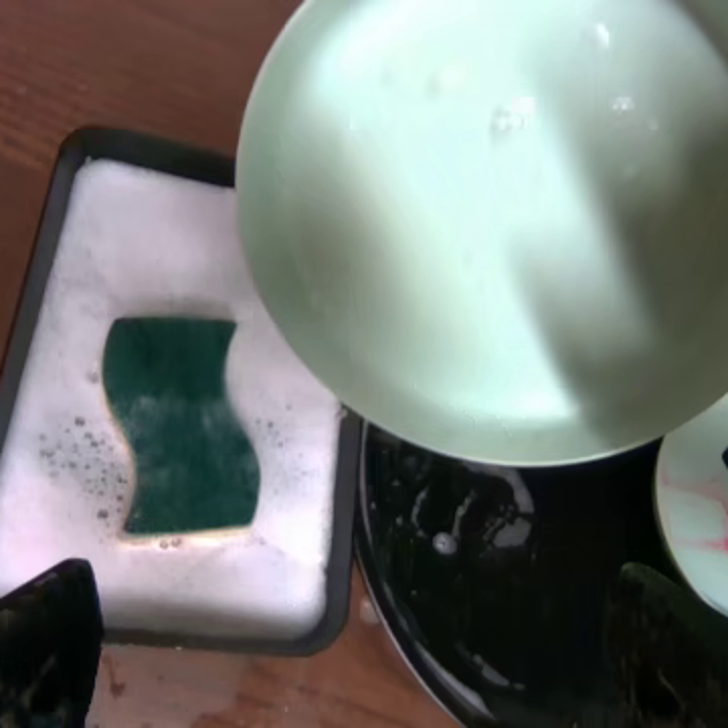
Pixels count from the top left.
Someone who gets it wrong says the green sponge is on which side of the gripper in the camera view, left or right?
right
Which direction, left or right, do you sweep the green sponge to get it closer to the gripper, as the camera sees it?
right
